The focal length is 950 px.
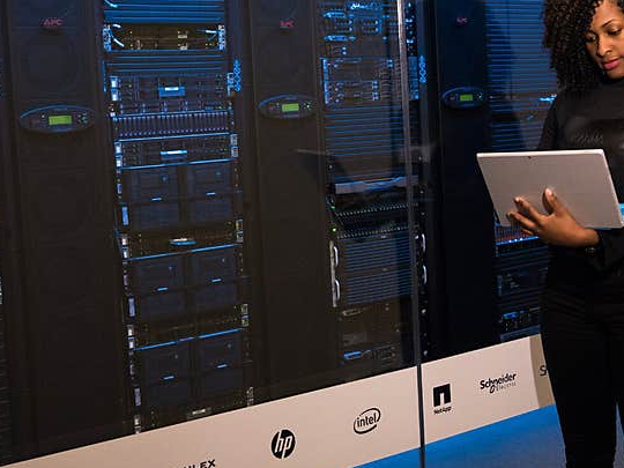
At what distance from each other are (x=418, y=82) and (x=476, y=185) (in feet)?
1.34

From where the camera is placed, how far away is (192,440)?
7.07 ft

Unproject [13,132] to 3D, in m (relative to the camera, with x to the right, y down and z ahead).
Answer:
(-0.69, -0.24, 2.21)

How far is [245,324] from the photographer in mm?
2636

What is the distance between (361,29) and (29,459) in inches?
60.0

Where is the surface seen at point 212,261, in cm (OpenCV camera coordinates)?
(-27, 8, 259)

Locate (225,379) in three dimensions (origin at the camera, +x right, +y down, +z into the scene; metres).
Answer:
(-0.24, 0.40, 2.60)

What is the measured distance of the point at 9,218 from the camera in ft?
7.26

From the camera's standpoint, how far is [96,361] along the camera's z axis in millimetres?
2378

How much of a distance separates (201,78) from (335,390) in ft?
2.92

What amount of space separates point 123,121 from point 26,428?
0.79 meters

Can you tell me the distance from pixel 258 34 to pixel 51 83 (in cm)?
60

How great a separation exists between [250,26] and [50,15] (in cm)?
55

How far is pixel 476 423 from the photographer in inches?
103

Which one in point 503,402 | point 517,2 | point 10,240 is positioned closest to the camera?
point 10,240

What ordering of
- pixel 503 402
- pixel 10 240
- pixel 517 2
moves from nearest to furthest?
pixel 10 240 → pixel 503 402 → pixel 517 2

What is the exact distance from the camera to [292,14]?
263cm

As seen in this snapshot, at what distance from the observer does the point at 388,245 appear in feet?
9.72

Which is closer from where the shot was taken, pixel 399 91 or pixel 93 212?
pixel 93 212

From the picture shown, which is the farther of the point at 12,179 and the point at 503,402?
the point at 503,402

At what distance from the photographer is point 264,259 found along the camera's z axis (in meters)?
2.64

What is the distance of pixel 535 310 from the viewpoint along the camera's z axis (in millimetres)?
3428

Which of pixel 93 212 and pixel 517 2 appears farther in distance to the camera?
pixel 517 2
